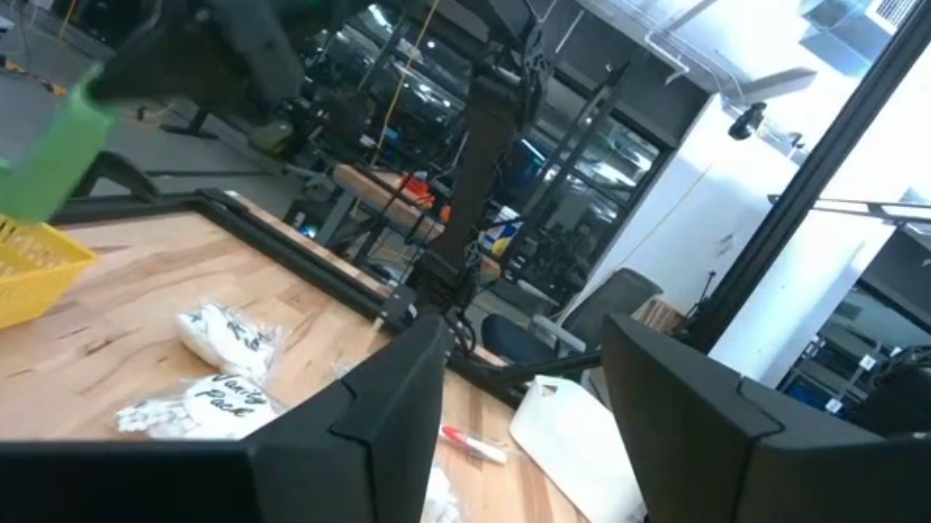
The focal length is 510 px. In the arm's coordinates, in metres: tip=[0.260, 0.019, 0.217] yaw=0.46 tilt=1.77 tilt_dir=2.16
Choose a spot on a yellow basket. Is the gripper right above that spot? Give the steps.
Yellow basket: pixel (16, 282)
Going straight down, the gripper lands: below the picture
Gap right in the picture ≈ -0.235 m
Gap up in the picture ≈ 0.198 m
Picture right, in the arm's axes = (cos(yaw), sin(yaw)) = (cos(0.46), sin(0.46)) = (0.896, 0.444)
Picture up, in the arm's axes = (-sin(yaw), cos(yaw)) = (-0.444, 0.896)
Move = gap right * picture right + gap up * picture up = -0.235 * (0.896, 0.444) + 0.198 * (-0.444, 0.896) = (-0.298, 0.073) m
Goal = tip + move = (0.260, 0.019) + (-0.298, 0.073) = (-0.038, 0.092) m
Distance to move = sqrt((-0.298)^2 + 0.073^2) = 0.307 m
Lined up (within 0.02 m)? 0.307 >= 0.02, so no
